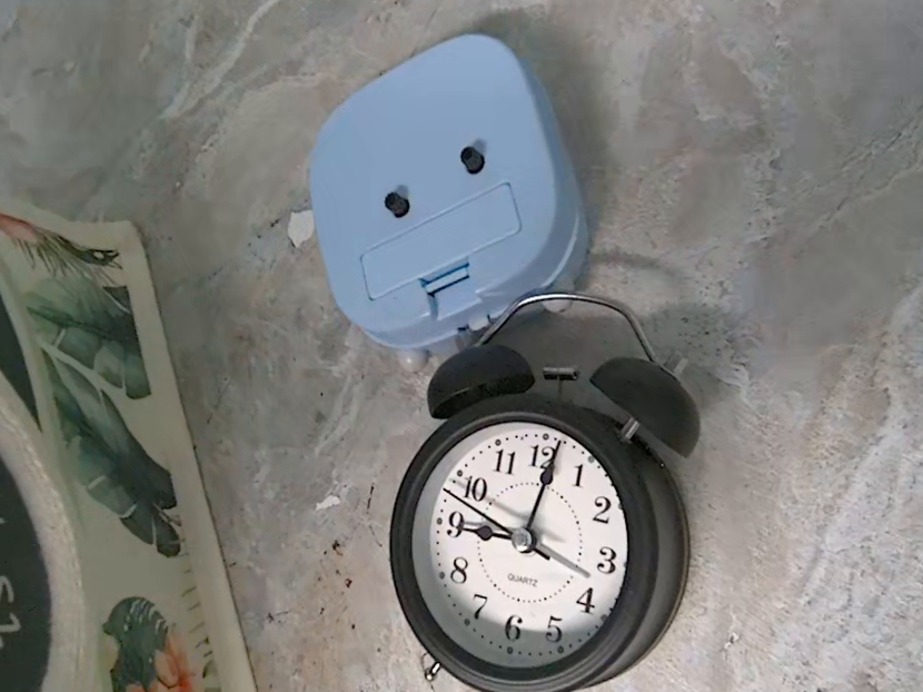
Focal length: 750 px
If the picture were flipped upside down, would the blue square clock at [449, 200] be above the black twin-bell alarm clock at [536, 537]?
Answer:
no
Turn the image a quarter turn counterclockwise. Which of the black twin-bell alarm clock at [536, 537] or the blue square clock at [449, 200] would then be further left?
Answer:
the blue square clock
